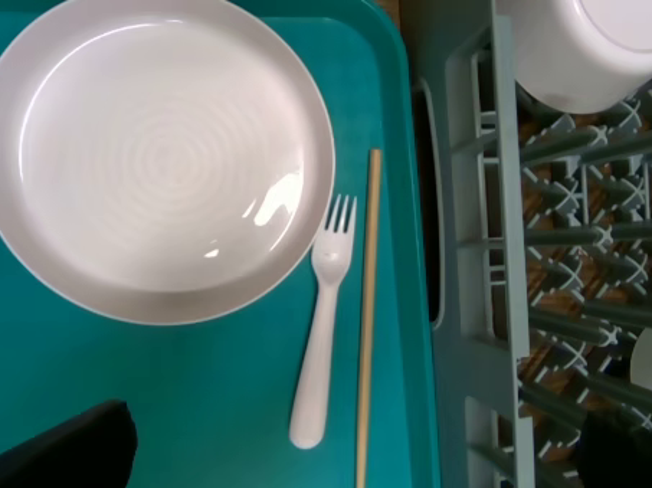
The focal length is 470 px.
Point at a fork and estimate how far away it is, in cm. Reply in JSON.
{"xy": [333, 246], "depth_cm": 29.2}
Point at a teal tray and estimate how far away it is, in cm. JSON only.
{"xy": [9, 359], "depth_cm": 25.9}
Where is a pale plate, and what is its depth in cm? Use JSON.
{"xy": [153, 146], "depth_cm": 27.0}
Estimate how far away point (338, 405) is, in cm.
30.3
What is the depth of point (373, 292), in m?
0.303
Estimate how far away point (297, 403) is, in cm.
29.1
